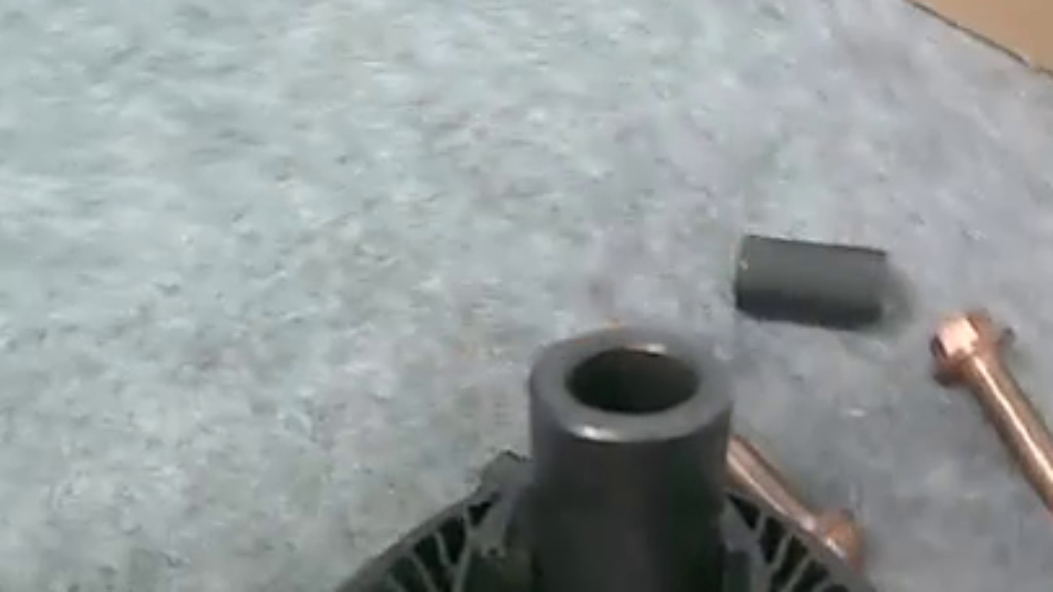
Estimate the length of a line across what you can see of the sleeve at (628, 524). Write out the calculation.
True size ≈ 1.9 cm
Endpoints: (526, 522), (717, 526)
Size in the image = √((717 - 526)² + (526 - 522)²) = 191 px
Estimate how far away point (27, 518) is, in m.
0.245
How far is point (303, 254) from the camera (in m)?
0.282
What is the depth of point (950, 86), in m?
0.321
